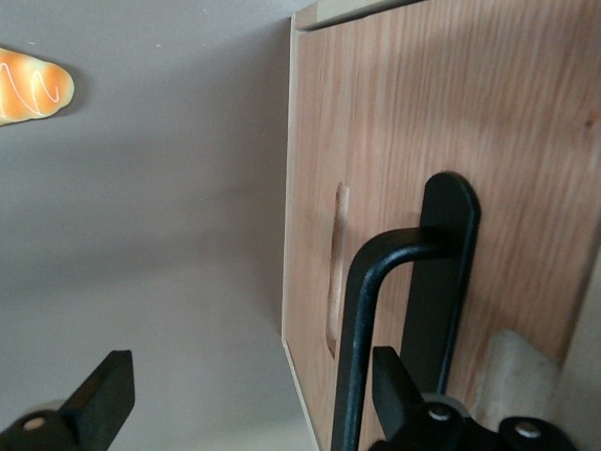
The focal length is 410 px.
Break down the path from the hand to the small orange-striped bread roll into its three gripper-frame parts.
19.1 centimeters left, 11.7 centimeters up, 15.3 centimeters forward
